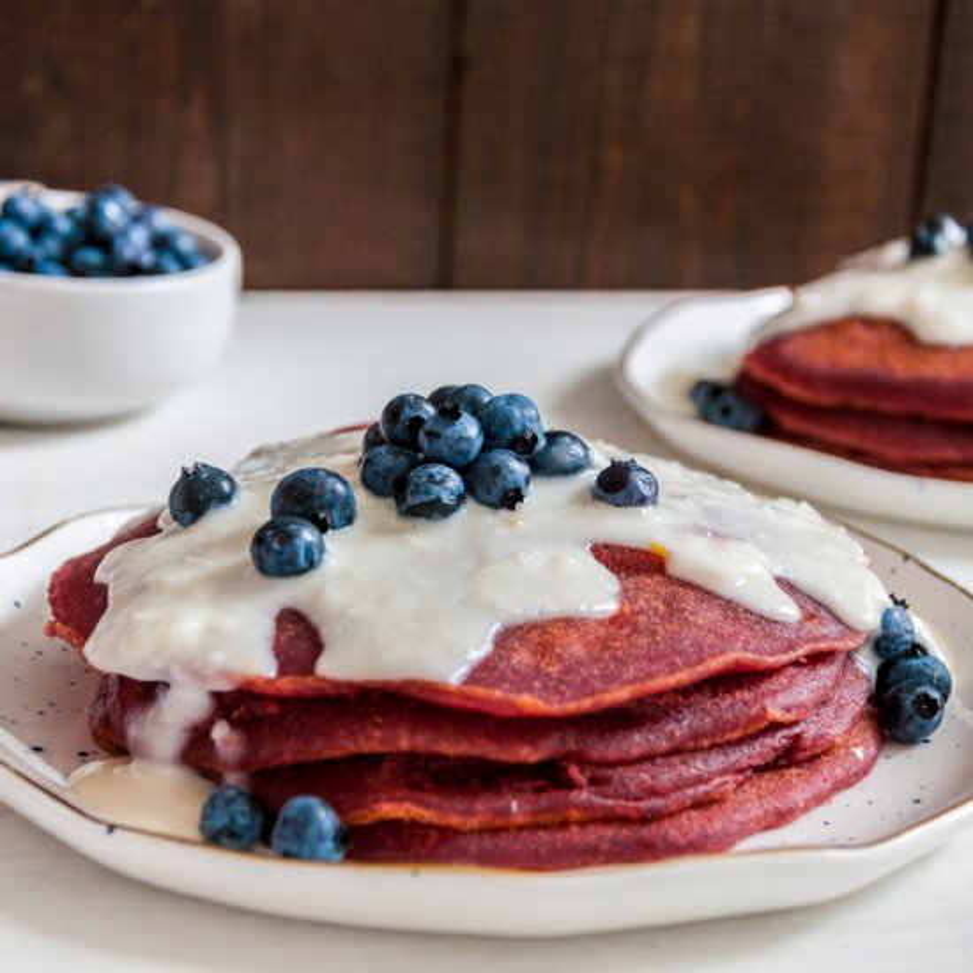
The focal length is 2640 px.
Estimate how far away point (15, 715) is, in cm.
48.6
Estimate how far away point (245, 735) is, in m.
0.45
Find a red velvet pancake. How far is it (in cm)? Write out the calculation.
Pixel: (543, 651)
Opposite edges: (48, 630), (855, 644)
Apparent size = sqrt((855 - 48)^2 + (644 - 630)^2) = 807 px
Actual size ≈ 14.0 cm
Depth = focal length * actual size / apparent size = 2640 * 14.0 / 807 = 45.8 cm
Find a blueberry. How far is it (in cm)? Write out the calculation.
Pixel: (315, 497)
Opposite edges: (275, 489), (356, 508)
Apparent size = sqrt((356 - 275)^2 + (508 - 489)^2) = 83 px
Actual size ≈ 1.5 cm
Depth = focal length * actual size / apparent size = 2640 * 1.5 / 83 = 47.7 cm
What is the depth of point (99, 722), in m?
0.47
